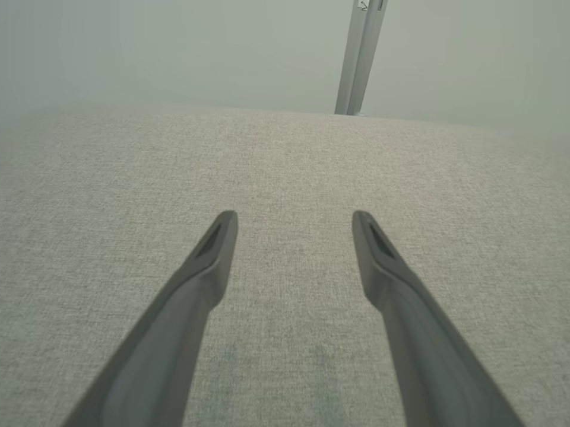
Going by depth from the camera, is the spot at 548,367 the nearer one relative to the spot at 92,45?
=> Yes.
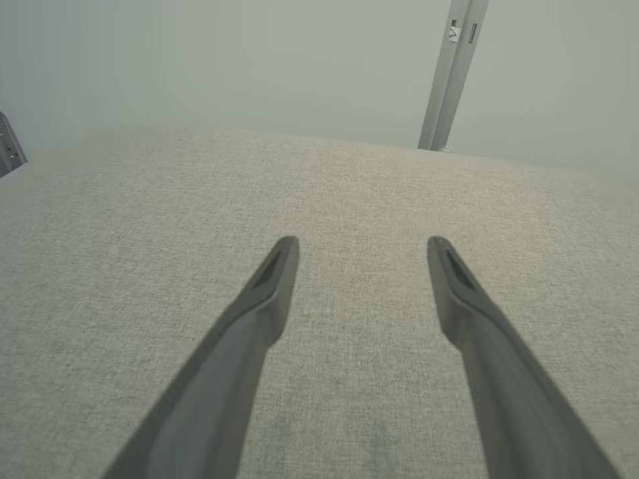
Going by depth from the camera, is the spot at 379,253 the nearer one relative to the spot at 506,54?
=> Yes.
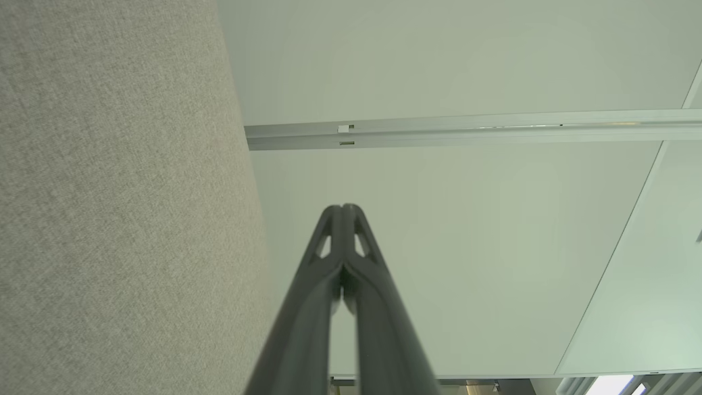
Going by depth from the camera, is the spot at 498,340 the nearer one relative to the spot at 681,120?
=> No.
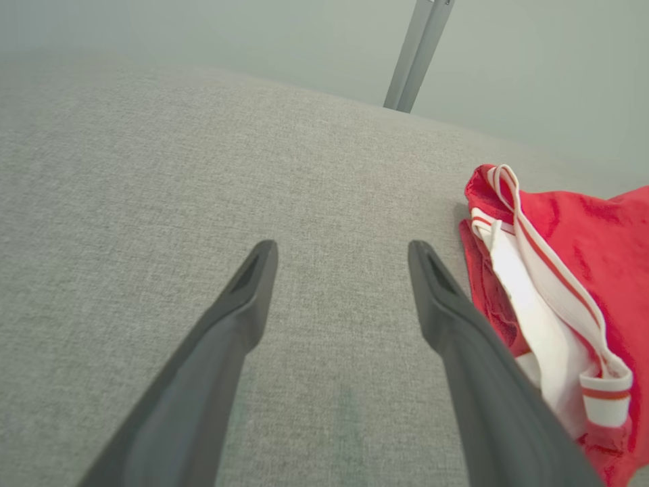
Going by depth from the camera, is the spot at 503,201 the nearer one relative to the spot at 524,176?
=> Yes.
